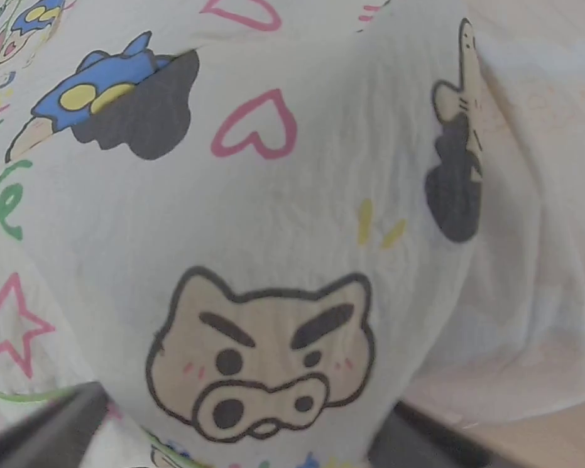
What's the depth of the point at (264, 44) in this frame in m? About 0.08 m from the camera.
depth of the point at (465, 110)
Answer in m. Depth: 0.08 m.
What is the Euclidean distance between the point at (264, 44) and the point at (161, 92) in m? Around 0.03 m, point to point.
Which is closer to the camera if you compare the point at (46, 1) and the point at (161, 92)? The point at (161, 92), it seems.
Find the distance between the point at (199, 321) and the camera. Answer in m. 0.07 m, roughly.
The point at (316, 155) — depth in m? About 0.08 m from the camera.
What's the depth of the point at (457, 291) in this frame in m? Depth: 0.07 m.
